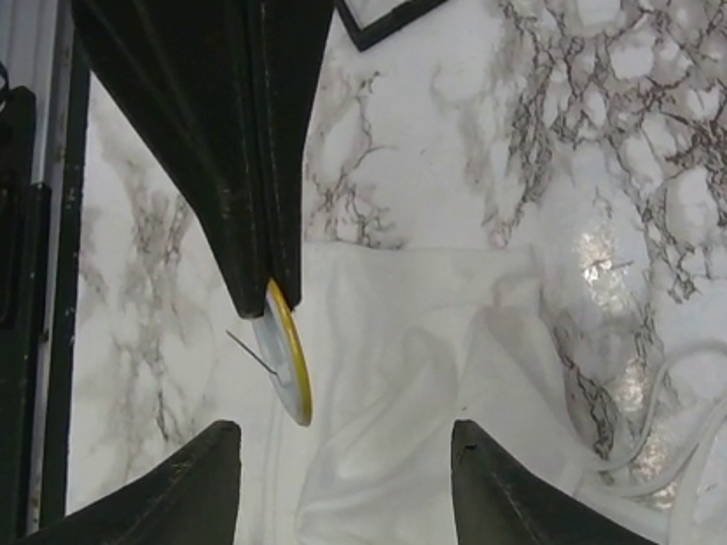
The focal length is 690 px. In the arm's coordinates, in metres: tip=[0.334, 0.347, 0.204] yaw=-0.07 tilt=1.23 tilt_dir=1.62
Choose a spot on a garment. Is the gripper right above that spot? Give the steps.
Garment: at (402, 502)
Spot straight below the gripper: (488, 518)
Offset right in the picture ≈ -0.031 m
Offset up in the picture ≈ 0.005 m
Picture right, in the arm's axes = (cos(yaw), sin(yaw)) = (cos(-0.07), sin(-0.07)) = (0.998, -0.070)
Picture up, in the arm's axes = (-sin(yaw), cos(yaw)) = (0.070, 0.998)
Move = offset right × picture right + offset up × picture up = -0.031 × (0.998, -0.070) + 0.005 × (0.070, 0.998) = (-0.031, 0.007) m
Goal = tip + move = (0.334, 0.347) + (-0.031, 0.007) = (0.303, 0.354) m
Distance to move = √((-0.031)² + 0.007²) = 0.032 m
Lined up (within 0.02 m)? 0.032 ≥ 0.02, so no
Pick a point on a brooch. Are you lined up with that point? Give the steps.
Brooch: at (289, 362)
Spot straight below the gripper: (488, 518)
Offset right in the picture ≈ -0.013 m
Offset up in the picture ≈ 0.018 m
Picture right, in the arm's axes = (cos(yaw), sin(yaw)) = (cos(-0.07), sin(-0.07)) = (0.998, -0.070)
Picture up, in the arm's axes = (-sin(yaw), cos(yaw)) = (0.070, 0.998)
Move = offset right × picture right + offset up × picture up = -0.013 × (0.998, -0.070) + 0.018 × (0.070, 0.998) = (-0.012, 0.019) m
Goal = tip + move = (0.334, 0.347) + (-0.012, 0.019) = (0.322, 0.366) m
Distance to move = √((-0.012)² + 0.019²) = 0.022 m
Lined up (within 0.02 m)? 0.022 ≥ 0.02, so no
